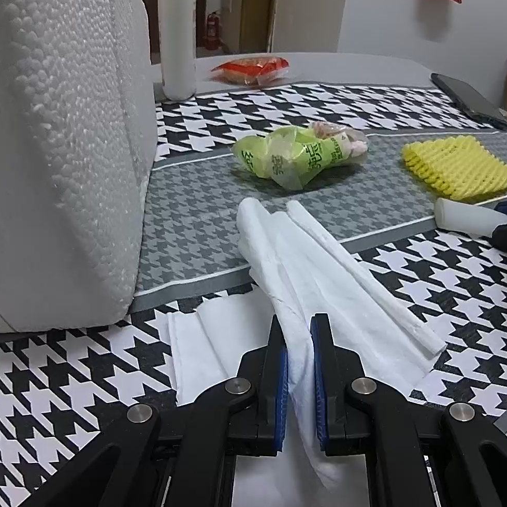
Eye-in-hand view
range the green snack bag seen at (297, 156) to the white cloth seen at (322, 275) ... 7.4 cm.
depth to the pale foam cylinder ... 19.2 cm.
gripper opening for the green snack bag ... 3.7 cm.
